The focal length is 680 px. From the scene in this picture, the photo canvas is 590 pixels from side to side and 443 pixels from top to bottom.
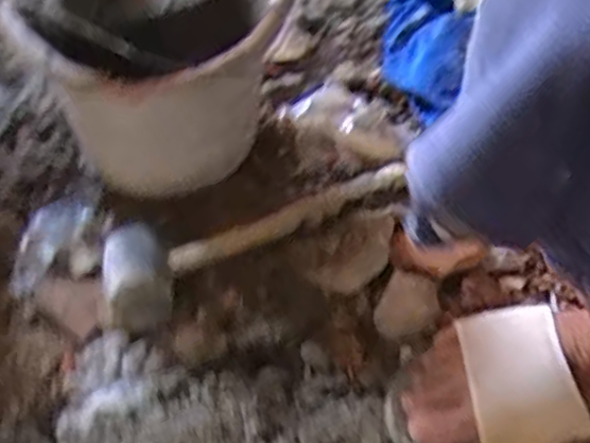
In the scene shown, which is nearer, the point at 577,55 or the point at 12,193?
the point at 577,55

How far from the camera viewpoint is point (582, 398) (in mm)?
509

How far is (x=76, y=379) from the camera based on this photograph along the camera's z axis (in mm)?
577

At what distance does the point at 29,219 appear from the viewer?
67.2 centimetres

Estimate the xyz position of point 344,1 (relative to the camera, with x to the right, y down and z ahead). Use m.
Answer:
(0.067, -0.301, 0.950)

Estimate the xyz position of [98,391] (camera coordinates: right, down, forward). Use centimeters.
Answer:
(-16.9, 14.6, 56.8)

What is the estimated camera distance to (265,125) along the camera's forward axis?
0.749 metres

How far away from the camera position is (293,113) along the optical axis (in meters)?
0.762

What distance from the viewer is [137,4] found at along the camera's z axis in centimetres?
53.6

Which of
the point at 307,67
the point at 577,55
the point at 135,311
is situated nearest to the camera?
the point at 577,55

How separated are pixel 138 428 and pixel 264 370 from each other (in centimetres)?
12.9

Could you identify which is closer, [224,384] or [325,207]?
[224,384]

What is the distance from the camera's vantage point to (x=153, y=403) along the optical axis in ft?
1.705

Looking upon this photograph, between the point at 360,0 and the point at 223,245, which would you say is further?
the point at 360,0

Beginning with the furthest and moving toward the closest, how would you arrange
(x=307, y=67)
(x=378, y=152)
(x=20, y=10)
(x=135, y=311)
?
1. (x=307, y=67)
2. (x=378, y=152)
3. (x=135, y=311)
4. (x=20, y=10)

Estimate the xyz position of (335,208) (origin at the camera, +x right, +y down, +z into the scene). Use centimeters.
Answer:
(3.8, -1.2, 64.8)

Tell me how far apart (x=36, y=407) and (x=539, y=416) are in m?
0.403

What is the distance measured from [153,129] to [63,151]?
232mm

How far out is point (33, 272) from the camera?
0.641m

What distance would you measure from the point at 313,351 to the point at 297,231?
0.113 meters

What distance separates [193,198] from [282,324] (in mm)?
170

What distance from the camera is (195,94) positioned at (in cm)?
56.3

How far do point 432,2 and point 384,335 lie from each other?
1.464 feet
